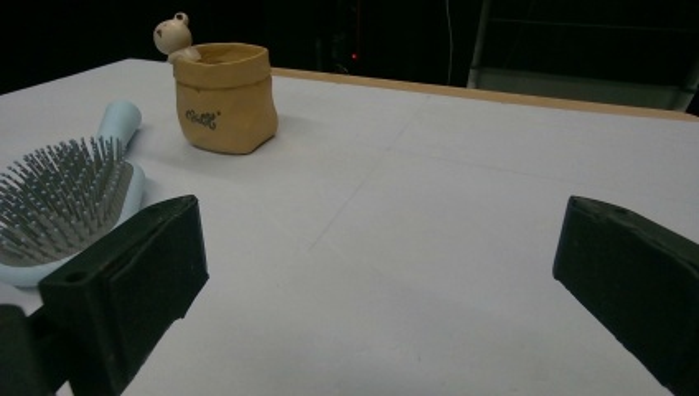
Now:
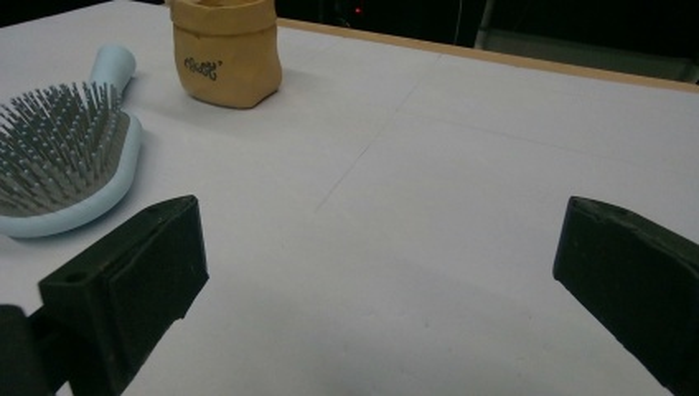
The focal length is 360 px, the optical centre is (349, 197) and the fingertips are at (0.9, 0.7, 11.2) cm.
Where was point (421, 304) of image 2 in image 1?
[413, 337]
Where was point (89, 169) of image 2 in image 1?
[93, 218]
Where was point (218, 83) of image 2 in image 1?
[217, 131]
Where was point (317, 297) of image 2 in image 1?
[310, 335]
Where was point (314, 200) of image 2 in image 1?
[307, 239]
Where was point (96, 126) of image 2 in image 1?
[101, 177]
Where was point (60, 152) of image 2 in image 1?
[66, 203]
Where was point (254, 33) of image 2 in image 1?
[250, 85]
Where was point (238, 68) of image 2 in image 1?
[235, 117]
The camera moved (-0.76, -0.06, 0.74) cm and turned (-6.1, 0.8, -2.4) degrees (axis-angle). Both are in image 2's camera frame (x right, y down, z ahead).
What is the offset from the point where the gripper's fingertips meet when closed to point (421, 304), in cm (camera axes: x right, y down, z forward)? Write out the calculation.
In image 1: (413, 337)
Lens distortion: small
Corrected for the turn = (413, 337) rotated by (6.1, -0.8, 2.4) degrees = (401, 297)
Shift in x = 401 − 421 = -20 px
Pixels from centre = 401 − 349 = 52 px
Depth = (focal length × move right − pixels from centre × move ahead) / shift = (360 × (-0.76) − 52 × 0.74) / (-20) = (-273.6 − 38.48) / (-20) = -312.08 / (-20) = 15.6 cm
Right of the camera = (x − centre x) × depth / focal length = (421 − 349) × 15.6 / 360 = 3.1 cm
Down from the camera = (y − centre y) × depth / focal length = (304 − 197) × 15.6 / 360 = 4.6 cm
From the fingertips = (right, down, depth) − fingertips = (3.1, 4.6, 15.6) − (0.9, 0.7, 11.2) = (2.2, 3.9, 4.4) cm
If I closed now, would that point be between the fingertips? no
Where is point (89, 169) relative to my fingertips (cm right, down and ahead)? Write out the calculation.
In image 1: (93, 218)
Lens distortion: small
Corrected for the turn = (93, 218) rotated by (6.1, -0.8, 2.4) degrees = (85, 169)
Shift in x = 85 − 89 = -4 px, too small to triangulate
Depth by eye ≈ 18.5 cm
Right of the camera ≈ -13.5 cm
Down from the camera ≈ -1.5 cm
From the fingertips = (right, down, depth) − fingertips = (-13.5, -1.5, 18.5) − (0.9, 0.7, 11.2) = (-14.4, -2.2, 7.3) cm
If I closed now, would that point be between the fingertips? no
